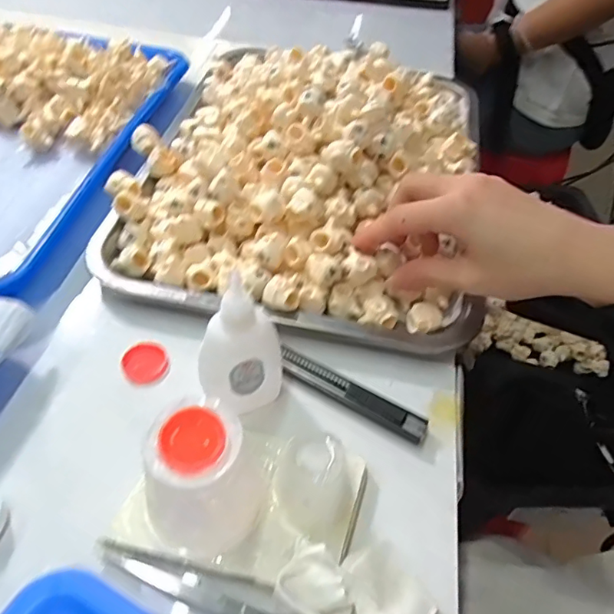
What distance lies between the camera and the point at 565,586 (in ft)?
1.221

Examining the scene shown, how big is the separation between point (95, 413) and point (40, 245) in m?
0.125

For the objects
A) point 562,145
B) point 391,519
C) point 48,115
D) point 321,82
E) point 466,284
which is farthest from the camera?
point 562,145

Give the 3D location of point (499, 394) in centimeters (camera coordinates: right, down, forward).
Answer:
(18.4, 8.4, 49.1)

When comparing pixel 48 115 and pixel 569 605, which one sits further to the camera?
pixel 48 115

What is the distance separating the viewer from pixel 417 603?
0.740 feet

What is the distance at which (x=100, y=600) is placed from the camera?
0.204 meters

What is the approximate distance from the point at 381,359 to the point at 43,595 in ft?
0.675

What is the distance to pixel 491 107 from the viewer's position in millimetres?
890

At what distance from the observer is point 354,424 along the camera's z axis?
0.288 meters

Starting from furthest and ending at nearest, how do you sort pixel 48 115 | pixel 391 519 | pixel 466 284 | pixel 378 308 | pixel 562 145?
pixel 562 145 → pixel 48 115 → pixel 378 308 → pixel 466 284 → pixel 391 519

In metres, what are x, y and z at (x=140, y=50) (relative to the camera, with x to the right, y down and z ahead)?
(-0.162, -0.250, 0.499)

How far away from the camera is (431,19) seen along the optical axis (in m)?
0.689

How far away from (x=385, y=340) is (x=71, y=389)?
7.25 inches

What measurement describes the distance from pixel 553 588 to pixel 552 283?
0.787ft

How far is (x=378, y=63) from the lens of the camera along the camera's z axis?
1.429ft

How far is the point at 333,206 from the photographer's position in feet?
1.110

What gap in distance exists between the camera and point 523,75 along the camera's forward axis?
33.48 inches

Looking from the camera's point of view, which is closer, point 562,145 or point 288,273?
point 288,273

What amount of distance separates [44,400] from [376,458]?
187 millimetres

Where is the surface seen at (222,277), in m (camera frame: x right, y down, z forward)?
(-0.055, -0.019, 0.334)

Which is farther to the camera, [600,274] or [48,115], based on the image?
[48,115]

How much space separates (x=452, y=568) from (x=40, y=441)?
219 mm
